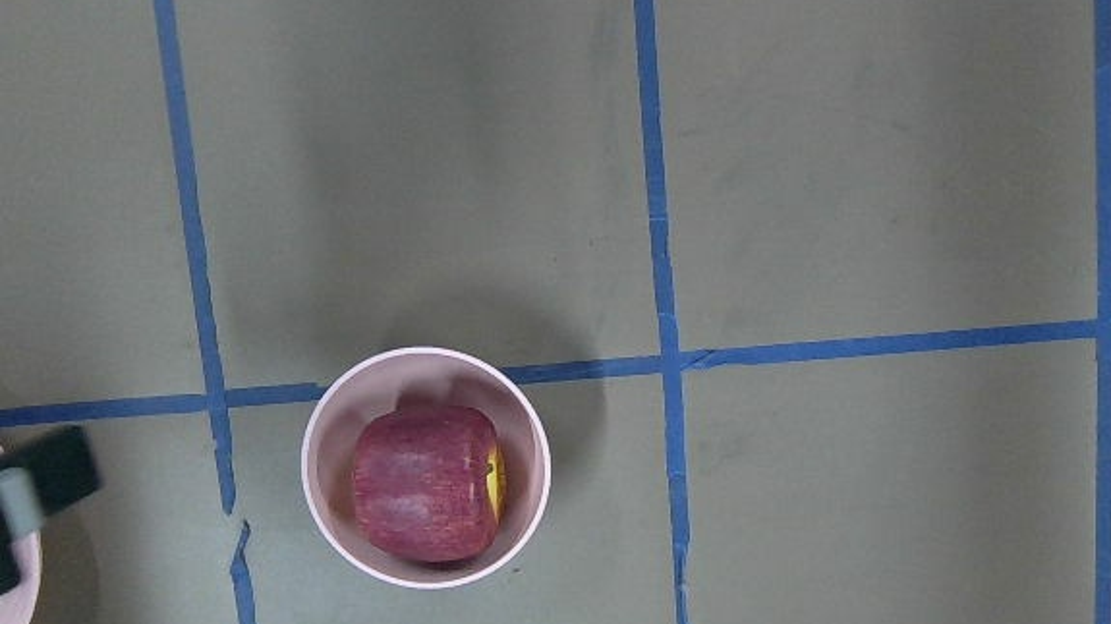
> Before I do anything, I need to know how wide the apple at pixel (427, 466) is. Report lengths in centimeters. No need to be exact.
The apple at pixel (427, 466): about 7 centimeters.
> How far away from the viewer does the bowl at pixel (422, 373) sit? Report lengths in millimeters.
Roughly 460 millimeters from the viewpoint.
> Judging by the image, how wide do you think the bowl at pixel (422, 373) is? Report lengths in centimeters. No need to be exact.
Roughly 12 centimeters.
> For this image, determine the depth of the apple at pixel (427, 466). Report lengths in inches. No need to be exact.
It's roughly 16 inches from the lens.
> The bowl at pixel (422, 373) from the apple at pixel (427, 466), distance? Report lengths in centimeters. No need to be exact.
Straight line: 6 centimeters.
